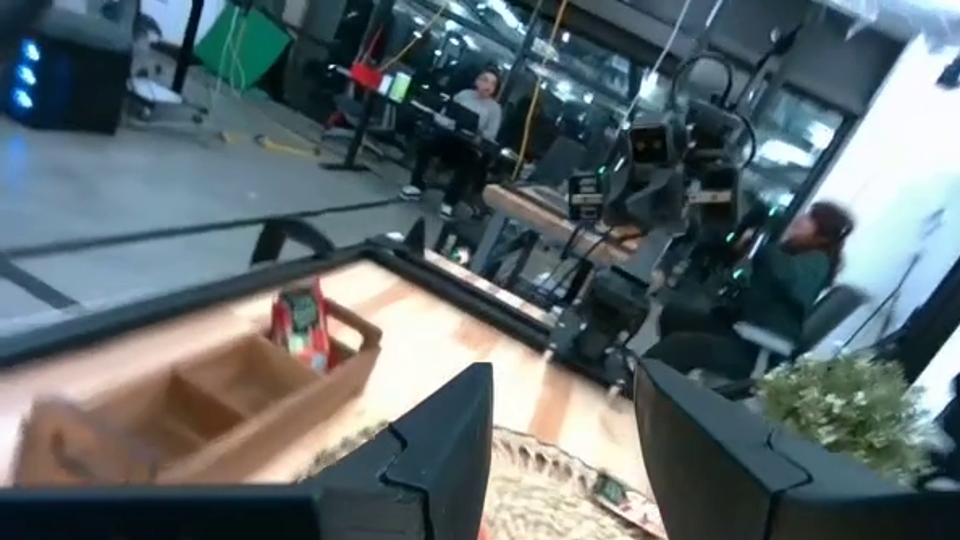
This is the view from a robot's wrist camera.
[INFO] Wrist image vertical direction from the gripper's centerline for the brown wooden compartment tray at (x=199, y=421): Down
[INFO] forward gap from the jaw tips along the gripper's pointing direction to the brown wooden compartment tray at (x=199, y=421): 193 millimetres
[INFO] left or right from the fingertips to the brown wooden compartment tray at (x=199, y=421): Left
